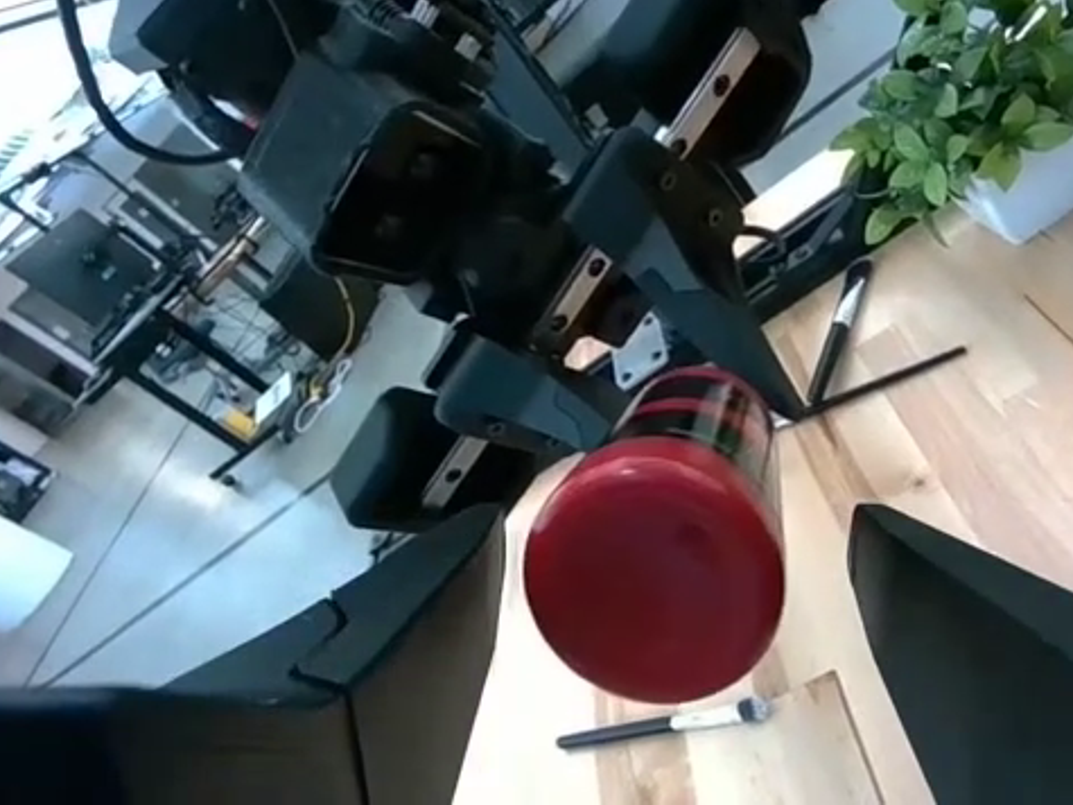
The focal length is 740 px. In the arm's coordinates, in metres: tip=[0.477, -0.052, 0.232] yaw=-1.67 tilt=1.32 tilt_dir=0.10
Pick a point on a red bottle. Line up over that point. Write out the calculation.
Red bottle: at (656, 541)
Spot straight below the gripper: (681, 532)
Offset right in the image ≈ 0.005 m (measured parallel to the ground, though from here the point appears left of the landing spot)
Offset up in the image ≈ -0.015 m
Image right, in the arm's axes = (cos(yaw), sin(yaw)) = (cos(-1.67), sin(-1.67)) = (-0.099, -0.995)
Image up, in the arm's axes = (-sin(yaw), cos(yaw)) = (0.995, -0.099)
Move = offset right · image right + offset up · image up = 0.005 · (-0.099, -0.995) + (-0.015) · (0.995, -0.099) = (-0.015, -0.003) m
Target = tip + move = (0.477, -0.052) + (-0.015, -0.003) = (0.462, -0.055) m
Distance to move = √((-0.015)² + (-0.003)²) = 0.015 m
Lined up before the move (within 0.02 m)? 0.015 < 0.02, so yes
